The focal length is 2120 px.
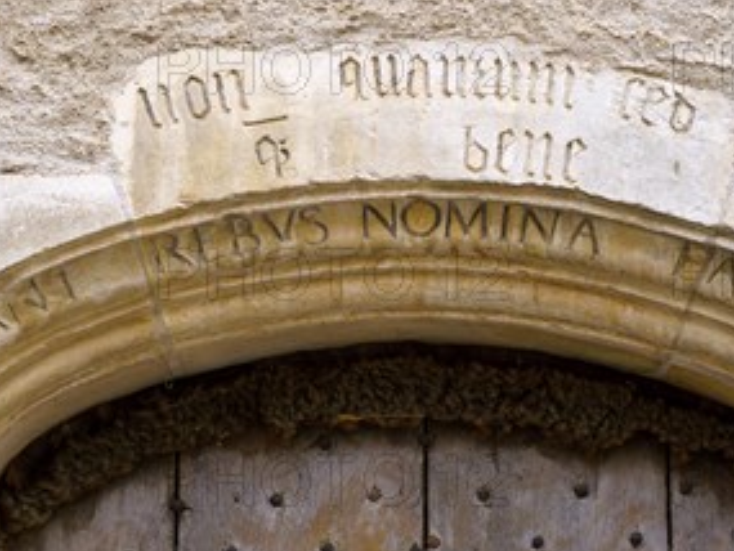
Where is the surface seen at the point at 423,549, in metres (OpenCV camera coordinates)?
(0.09, 0.42, 3.27)

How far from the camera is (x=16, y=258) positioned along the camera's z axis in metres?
3.01

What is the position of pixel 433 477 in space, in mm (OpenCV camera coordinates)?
(105, 318, 3324)

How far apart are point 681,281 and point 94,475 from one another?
3.14 ft

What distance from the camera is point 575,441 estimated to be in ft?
10.9

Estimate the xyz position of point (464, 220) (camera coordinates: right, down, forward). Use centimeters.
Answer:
(14, -8, 309)

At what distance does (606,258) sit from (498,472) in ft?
1.42

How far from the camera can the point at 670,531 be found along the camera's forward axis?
3.30m

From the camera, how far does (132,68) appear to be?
3.10 meters

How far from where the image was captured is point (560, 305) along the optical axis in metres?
3.17

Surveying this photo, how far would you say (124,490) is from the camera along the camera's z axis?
333 cm

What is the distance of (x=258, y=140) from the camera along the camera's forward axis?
3.05m

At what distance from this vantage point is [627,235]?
308 cm

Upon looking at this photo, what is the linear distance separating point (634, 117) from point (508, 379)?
0.50 meters

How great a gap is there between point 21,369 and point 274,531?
1.56 ft

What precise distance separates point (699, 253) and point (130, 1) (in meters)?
0.91

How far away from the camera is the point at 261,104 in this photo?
10.1 ft

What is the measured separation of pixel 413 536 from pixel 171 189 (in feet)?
2.23
